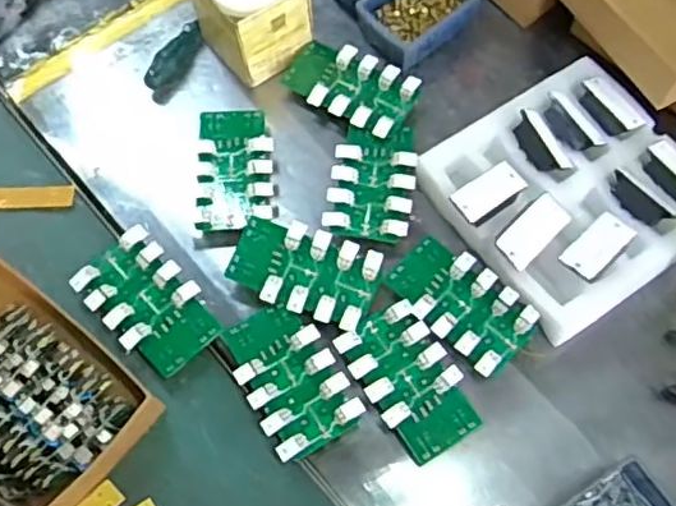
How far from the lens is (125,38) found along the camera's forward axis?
0.935 metres

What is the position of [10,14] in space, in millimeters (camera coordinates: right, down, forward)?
(-403, -293, 926)

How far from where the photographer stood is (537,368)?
74.3cm

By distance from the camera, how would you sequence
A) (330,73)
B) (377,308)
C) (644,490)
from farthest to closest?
(330,73), (377,308), (644,490)

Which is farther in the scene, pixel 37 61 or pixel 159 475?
pixel 37 61

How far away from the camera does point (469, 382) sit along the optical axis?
0.721 metres

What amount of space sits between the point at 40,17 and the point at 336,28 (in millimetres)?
371

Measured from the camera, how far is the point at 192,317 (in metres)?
0.752

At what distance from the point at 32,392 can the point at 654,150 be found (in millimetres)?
677

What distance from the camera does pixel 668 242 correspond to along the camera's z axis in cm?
75.2

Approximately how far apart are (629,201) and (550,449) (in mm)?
282

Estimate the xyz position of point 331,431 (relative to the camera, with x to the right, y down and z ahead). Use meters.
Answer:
(-0.006, 0.178, 0.702)

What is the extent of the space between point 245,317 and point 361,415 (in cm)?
16.5

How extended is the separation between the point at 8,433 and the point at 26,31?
533 mm

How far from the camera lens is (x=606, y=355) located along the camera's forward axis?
0.736 metres

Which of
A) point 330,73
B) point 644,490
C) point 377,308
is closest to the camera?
point 644,490

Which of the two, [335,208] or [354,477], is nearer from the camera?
[354,477]

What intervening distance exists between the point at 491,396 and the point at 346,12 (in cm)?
53.1

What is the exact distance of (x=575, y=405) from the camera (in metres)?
0.725

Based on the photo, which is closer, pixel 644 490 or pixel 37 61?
pixel 644 490

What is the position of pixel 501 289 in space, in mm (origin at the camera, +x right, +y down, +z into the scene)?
(178, 40, 765)

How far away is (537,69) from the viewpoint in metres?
0.920

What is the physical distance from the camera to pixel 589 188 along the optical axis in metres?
0.782
